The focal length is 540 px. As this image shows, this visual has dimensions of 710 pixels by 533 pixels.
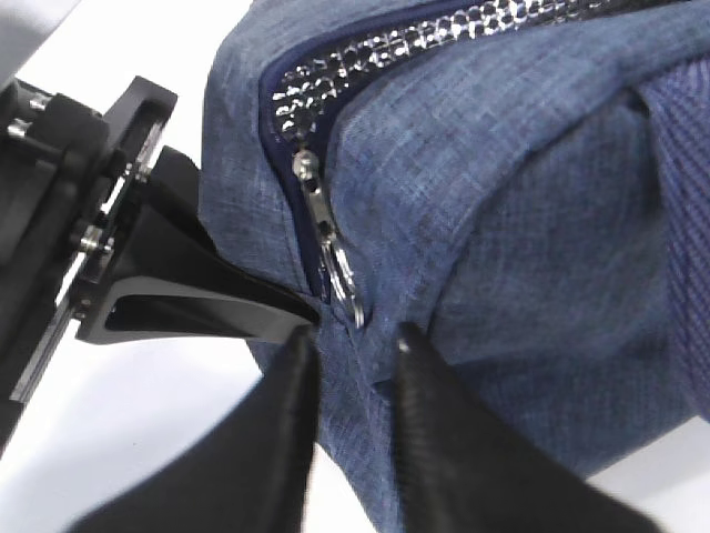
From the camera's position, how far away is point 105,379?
294mm

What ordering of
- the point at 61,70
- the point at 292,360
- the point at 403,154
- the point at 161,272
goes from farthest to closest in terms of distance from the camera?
the point at 61,70
the point at 161,272
the point at 403,154
the point at 292,360

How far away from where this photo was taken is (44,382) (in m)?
0.29

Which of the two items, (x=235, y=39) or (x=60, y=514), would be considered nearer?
(x=235, y=39)

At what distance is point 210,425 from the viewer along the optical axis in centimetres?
27.1

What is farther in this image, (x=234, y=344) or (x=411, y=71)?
(x=234, y=344)

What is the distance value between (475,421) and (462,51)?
105mm

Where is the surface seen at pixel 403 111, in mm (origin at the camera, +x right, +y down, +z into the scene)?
(12, -36, 147)

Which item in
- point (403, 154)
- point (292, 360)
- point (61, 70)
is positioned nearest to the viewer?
point (292, 360)

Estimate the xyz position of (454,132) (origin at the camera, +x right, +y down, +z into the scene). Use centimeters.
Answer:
(2.4, -2.8, 13.6)

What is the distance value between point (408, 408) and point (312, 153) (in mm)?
90

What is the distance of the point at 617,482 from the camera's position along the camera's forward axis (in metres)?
0.24

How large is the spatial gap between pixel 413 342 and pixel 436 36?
0.307ft

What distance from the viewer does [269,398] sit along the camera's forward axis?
0.09 meters

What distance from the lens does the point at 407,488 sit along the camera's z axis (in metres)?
0.10

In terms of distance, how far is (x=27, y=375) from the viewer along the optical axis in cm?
19.3

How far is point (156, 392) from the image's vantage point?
0.28 metres

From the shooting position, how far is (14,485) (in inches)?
10.46

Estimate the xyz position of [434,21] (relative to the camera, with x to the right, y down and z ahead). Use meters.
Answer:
(0.022, -0.064, 0.155)

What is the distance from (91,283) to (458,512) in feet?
0.62

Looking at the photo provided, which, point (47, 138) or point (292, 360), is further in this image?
point (47, 138)

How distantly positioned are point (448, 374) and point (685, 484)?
201mm
